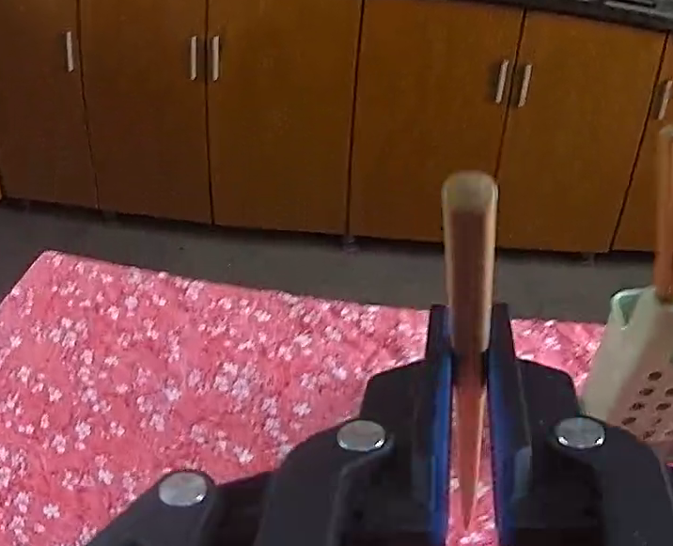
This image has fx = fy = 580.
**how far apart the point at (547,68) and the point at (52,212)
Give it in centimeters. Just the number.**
155.7

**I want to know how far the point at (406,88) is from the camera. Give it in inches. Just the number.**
53.6

